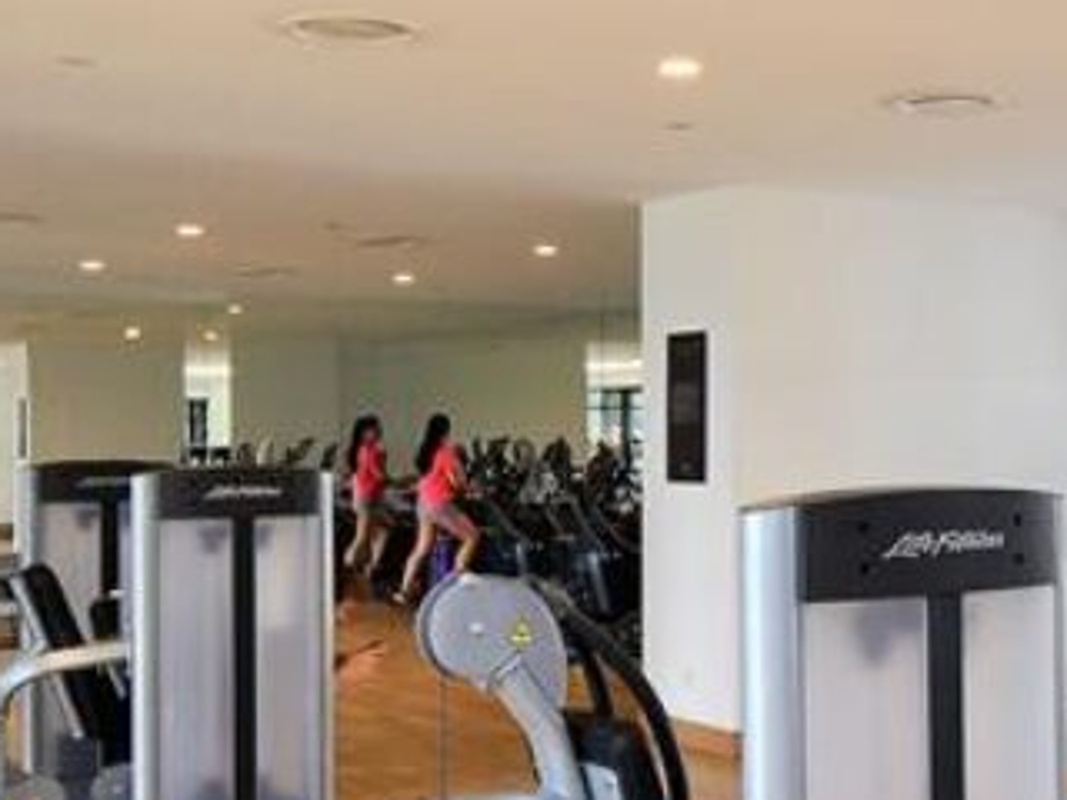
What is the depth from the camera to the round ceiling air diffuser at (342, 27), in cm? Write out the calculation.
Edge pixels: (284, 29), (417, 29)
Physical size across the line of sight ≈ 37.4 cm
Size in the image = 417 - 284 = 133 px
Focal length ≈ 1730 px
Depth = focal length × physical size / size in the image = 1730 × 37.4 / 133 = 486.5 cm
